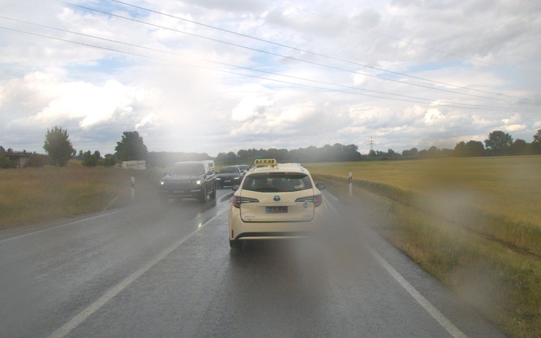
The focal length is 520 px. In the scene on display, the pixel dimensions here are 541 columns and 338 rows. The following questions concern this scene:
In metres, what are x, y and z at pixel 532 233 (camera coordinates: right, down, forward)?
(6.45, 1.53, 12.62)

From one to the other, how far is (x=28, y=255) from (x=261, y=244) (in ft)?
12.9

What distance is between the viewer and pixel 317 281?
8.39m

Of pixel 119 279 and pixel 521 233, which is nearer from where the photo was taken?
pixel 119 279

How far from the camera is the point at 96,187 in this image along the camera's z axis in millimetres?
28138

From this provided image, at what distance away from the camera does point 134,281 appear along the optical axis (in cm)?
690

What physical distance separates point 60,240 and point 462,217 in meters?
13.0

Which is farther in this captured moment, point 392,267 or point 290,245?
point 290,245

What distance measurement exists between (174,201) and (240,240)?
47.1 ft

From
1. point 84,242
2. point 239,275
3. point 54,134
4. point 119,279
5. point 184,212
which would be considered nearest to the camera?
point 119,279

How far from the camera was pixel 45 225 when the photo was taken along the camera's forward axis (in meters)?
13.8

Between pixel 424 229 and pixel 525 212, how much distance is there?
7479 mm

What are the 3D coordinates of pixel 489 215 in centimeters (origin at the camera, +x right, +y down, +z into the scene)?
(673, 137, 1577)

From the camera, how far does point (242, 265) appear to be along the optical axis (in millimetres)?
7936

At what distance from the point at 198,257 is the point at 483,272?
4.41m

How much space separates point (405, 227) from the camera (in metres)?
11.0

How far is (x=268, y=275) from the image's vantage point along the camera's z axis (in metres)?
8.38

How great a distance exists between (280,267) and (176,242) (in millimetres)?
2977

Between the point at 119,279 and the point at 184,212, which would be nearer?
the point at 119,279

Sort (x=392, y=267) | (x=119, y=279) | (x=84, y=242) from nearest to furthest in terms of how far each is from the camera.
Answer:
(x=119, y=279) → (x=392, y=267) → (x=84, y=242)

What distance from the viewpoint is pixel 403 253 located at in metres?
8.62

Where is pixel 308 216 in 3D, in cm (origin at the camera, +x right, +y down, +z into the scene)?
(61, 73, 834)

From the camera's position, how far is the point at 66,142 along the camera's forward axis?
216 feet
